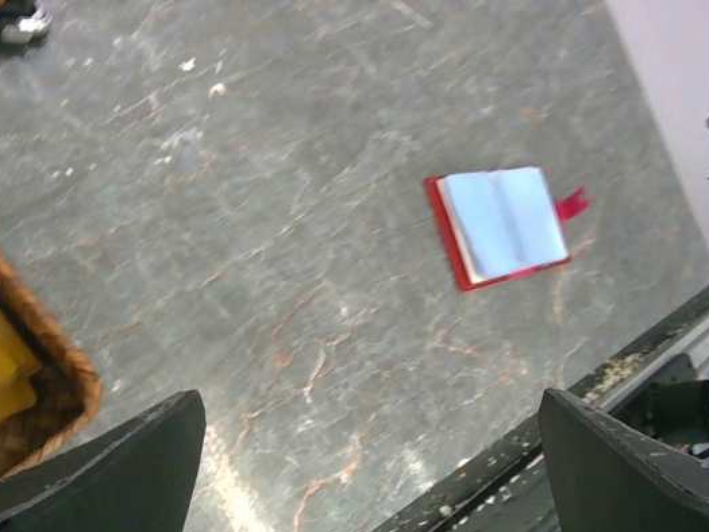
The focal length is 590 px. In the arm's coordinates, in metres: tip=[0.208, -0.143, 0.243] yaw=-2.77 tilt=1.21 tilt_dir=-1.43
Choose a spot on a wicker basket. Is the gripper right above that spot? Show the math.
Wicker basket: pixel (8, 446)
Spot straight below the gripper: (163, 447)
Error right in the picture ~ -0.078 m
Error up in the picture ~ -0.002 m
Picture right, in the arm's axes = (cos(yaw), sin(yaw)) = (cos(-2.77), sin(-2.77)) = (-0.932, -0.363)
Picture up, in the arm's axes = (-sin(yaw), cos(yaw)) = (0.363, -0.932)
Move = error right * picture right + error up * picture up = -0.078 * (-0.932, -0.363) + (-0.002) * (0.363, -0.932) = (0.072, 0.030) m
New position = tip + move = (0.208, -0.143) + (0.072, 0.030) = (0.280, -0.113) m
Distance to move = sqrt(0.072**2 + 0.030**2) = 0.078 m
Lined up (within 0.02 m)? 0.078 >= 0.02, so no
